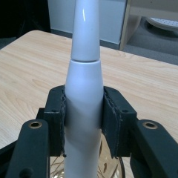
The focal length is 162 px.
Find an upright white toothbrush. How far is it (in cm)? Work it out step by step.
Location: (82, 111)
Edge pixels: (64, 88), (103, 89)
Apparent span = √((103 - 64)² + (89 - 88)²) = 39 px
Real span ≈ 2.1 cm
Depth = focal length × real span / apparent span = 162 × 2.1 / 39 = 8.7 cm
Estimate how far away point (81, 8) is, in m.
0.08
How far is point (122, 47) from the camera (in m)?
1.39
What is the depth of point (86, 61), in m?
0.08
